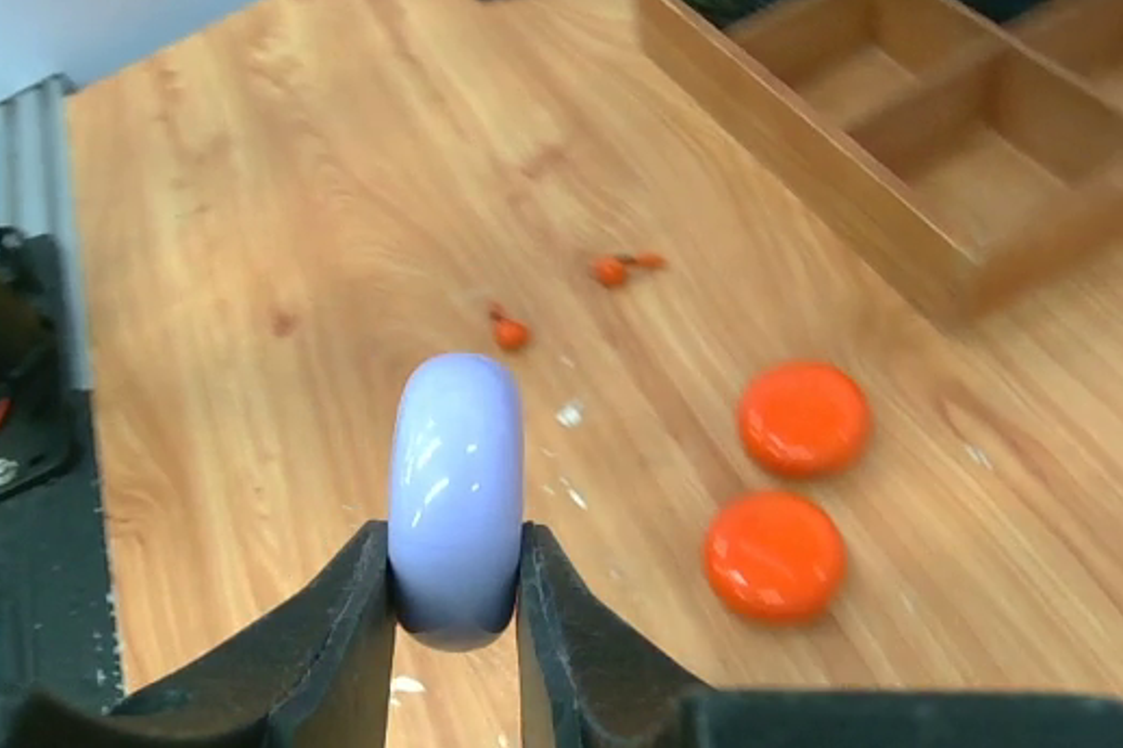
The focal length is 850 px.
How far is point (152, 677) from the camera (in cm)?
36.0
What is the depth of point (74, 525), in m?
0.415
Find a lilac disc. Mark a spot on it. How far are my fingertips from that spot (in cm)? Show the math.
Where the fingertips would meet: at (457, 545), depth ≈ 14.9 cm
Lilac disc: at (460, 434), depth ≈ 12.7 cm
Ahead = object depth − fingertip depth = 12.7 − 14.9 = -2.2 cm
Right of the fingertips ≈ 0.1 cm
Down from the fingertips ≈ -1.9 cm
Straight-line distance = √(ahead² + right² + down²) = √((-2.2)² + 0.1² + (-1.9)²) = 2.9 cm
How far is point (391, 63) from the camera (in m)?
0.554
